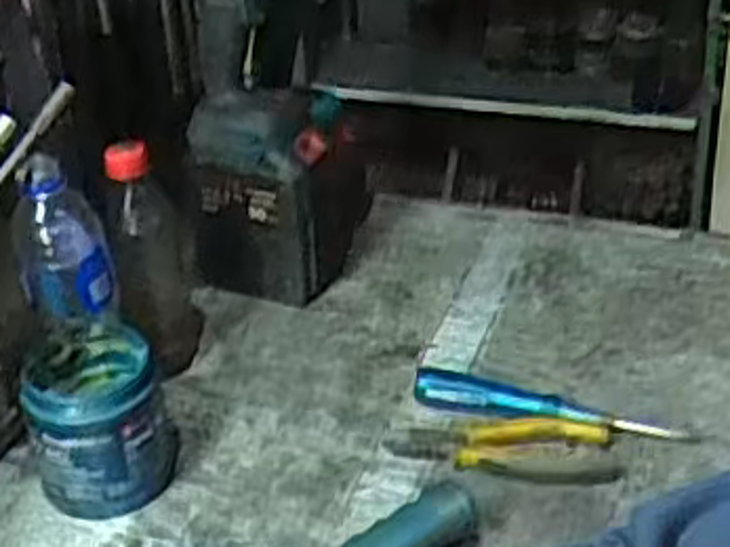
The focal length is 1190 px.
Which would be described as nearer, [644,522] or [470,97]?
[644,522]

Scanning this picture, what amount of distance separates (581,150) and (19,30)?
3.554 ft

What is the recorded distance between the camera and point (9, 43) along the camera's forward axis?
790mm

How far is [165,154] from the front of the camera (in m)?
0.93

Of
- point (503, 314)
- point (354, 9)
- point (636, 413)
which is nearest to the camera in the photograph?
point (636, 413)

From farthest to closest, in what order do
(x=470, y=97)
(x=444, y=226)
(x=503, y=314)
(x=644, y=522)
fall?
(x=470, y=97), (x=444, y=226), (x=503, y=314), (x=644, y=522)

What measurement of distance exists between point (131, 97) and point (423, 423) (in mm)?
334

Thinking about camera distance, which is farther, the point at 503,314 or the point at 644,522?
the point at 503,314

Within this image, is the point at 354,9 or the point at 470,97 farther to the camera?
the point at 470,97

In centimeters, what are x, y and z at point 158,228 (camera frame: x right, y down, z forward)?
(-15.5, -3.4, 88.7)

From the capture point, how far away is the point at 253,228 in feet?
3.15

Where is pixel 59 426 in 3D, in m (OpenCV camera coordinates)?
(-0.194, 0.097, 0.749)

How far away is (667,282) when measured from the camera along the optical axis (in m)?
1.01

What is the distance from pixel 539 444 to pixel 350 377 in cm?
16.2

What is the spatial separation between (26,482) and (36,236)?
17.5cm

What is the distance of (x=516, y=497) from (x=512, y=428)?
0.185ft

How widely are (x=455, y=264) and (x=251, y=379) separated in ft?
0.74

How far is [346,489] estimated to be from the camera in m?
0.80

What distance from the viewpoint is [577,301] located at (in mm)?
980

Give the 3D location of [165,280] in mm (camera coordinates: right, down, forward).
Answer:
(-153, 6, 900)

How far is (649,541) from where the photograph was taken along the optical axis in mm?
325

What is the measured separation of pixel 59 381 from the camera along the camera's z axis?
0.84 m

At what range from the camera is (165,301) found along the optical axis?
906 mm
